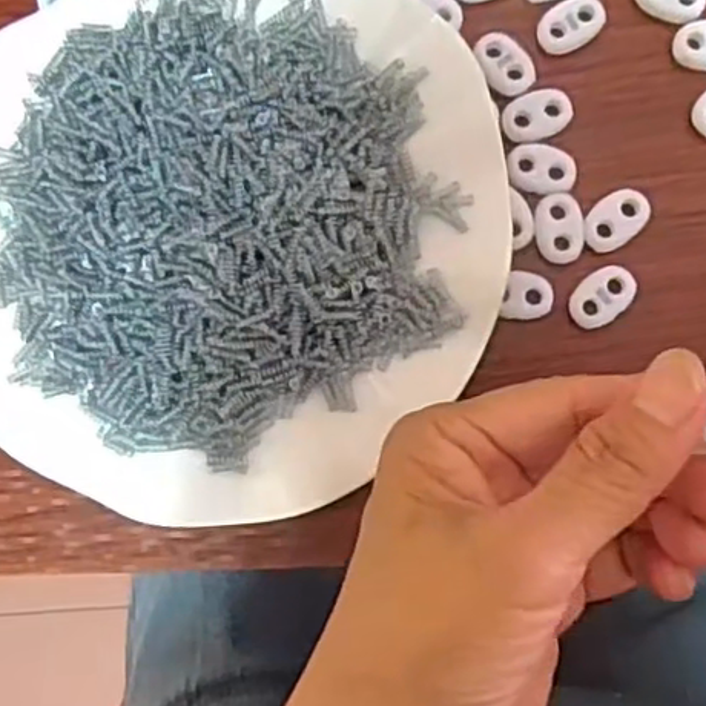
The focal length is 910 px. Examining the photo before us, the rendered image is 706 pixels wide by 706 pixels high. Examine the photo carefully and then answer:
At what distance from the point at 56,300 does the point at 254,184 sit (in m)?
0.076

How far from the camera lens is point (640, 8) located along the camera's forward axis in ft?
0.988

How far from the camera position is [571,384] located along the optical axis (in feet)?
0.745

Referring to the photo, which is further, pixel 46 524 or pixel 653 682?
pixel 653 682

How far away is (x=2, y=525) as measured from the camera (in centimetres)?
31.7

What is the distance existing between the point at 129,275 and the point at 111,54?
72 millimetres

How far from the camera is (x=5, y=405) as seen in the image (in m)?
0.293

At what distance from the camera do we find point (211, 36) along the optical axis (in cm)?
29.5

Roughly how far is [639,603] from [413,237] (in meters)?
0.219

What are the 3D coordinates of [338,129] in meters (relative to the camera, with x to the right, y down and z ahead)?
(-0.005, -0.072, 0.292)

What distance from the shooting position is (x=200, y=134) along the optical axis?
0.961 ft

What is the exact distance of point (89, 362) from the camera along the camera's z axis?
0.296 metres

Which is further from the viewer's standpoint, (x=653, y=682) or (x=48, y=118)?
(x=653, y=682)

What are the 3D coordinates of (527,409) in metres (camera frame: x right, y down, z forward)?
(0.043, 0.014, 0.226)

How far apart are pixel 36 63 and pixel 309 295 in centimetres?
12.1

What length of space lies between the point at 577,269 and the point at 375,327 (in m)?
0.070

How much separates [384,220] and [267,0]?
3.26 inches

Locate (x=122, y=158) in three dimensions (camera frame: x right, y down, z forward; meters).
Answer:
(-0.076, -0.064, 0.298)

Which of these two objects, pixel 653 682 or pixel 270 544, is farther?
pixel 653 682

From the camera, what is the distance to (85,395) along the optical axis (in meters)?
0.295

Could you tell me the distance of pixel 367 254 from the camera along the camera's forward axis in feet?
0.947
